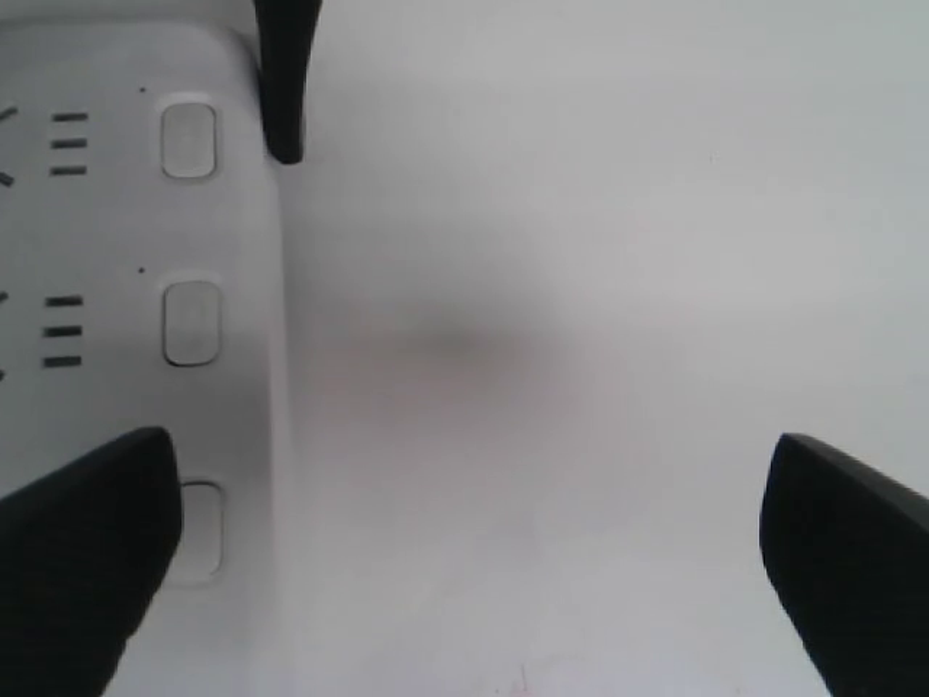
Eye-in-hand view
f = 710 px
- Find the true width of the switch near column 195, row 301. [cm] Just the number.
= 1.1
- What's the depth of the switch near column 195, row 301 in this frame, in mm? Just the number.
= 154
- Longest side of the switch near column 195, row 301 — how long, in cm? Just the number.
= 1.8
